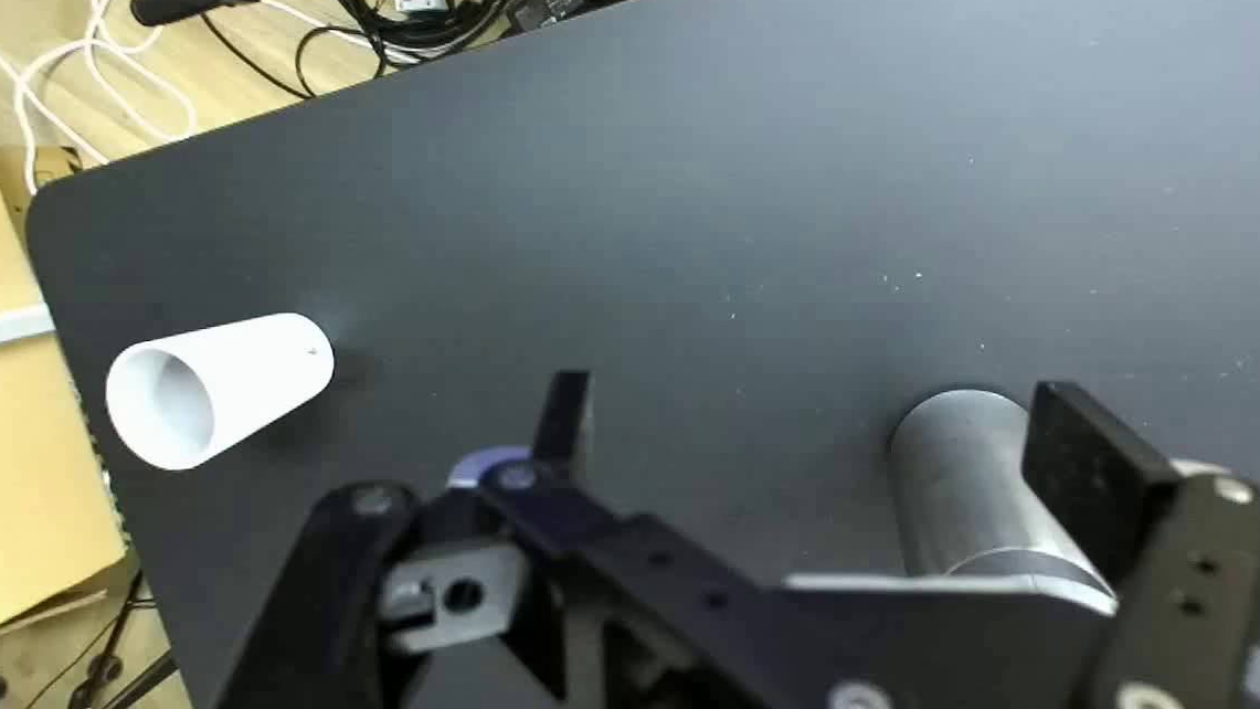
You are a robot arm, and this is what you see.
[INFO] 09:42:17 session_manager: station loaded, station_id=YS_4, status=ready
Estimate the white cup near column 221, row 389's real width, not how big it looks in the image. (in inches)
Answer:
3.2 inches
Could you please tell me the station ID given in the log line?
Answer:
The station ID is YS_4.
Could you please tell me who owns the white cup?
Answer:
I'm sorry, but the photo doesn't show who owns it.
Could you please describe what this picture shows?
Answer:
A black robotic gripper reaches over a dark tabletop that holds a white cup on the left and a metallic grey cylindrical object on the right, with cables and a wooden floor visible beyond the table's edge.
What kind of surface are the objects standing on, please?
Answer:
They are on a smooth, dark grey tabletop.
